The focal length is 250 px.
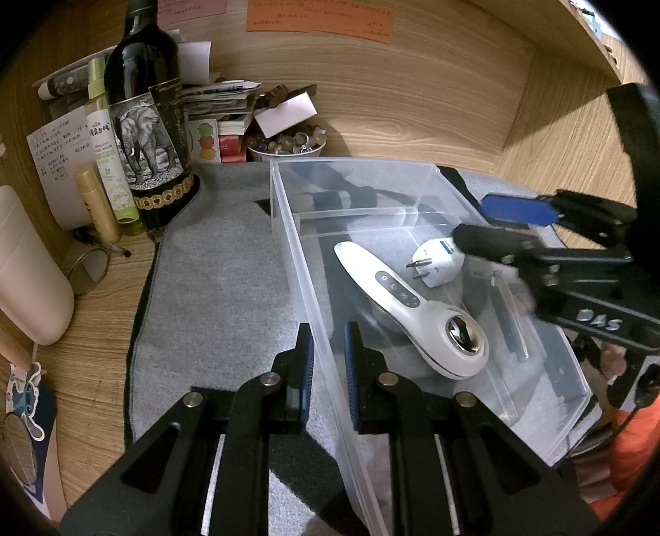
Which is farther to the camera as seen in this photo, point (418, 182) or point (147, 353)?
point (418, 182)

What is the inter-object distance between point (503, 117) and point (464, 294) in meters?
0.432

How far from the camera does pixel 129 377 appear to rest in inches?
5.21

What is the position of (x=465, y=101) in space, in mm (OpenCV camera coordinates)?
(248, -306, 345)

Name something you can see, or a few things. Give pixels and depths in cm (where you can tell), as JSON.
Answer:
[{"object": "dark wine bottle", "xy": [144, 103], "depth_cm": 12.4}, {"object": "clear plastic bin", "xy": [289, 231]}, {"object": "white plug adapter", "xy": [437, 262], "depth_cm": 20.2}]

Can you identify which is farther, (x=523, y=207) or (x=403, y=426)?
(x=523, y=207)

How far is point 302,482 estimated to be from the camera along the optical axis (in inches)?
4.37

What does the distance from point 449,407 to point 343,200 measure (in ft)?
0.672

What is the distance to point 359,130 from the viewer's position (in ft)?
1.231

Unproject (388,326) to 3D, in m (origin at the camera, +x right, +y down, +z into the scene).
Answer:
(0.046, 0.046, 0.191)

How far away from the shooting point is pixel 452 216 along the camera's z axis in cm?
21.5

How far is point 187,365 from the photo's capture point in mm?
149

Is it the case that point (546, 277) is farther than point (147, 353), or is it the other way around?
point (147, 353)

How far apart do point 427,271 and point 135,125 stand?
0.276 meters

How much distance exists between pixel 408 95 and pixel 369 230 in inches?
10.65

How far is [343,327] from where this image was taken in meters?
0.186

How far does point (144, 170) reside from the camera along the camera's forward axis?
0.162 meters

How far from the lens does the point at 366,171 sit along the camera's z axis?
0.216m
